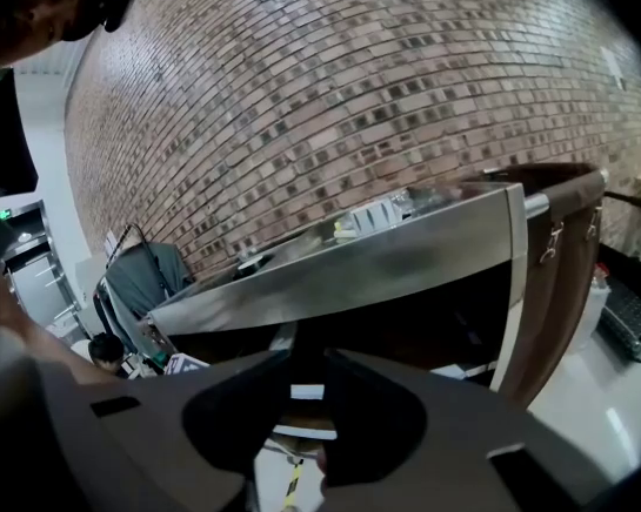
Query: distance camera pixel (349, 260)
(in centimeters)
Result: about 19.1 cm
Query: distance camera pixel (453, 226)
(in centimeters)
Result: about 15.6 cm
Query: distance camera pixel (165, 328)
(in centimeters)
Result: about 34.7 cm
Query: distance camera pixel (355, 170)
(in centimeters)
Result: about 60.5 cm
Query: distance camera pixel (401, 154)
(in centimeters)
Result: about 55.4 cm
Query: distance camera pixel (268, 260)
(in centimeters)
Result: about 42.9 cm
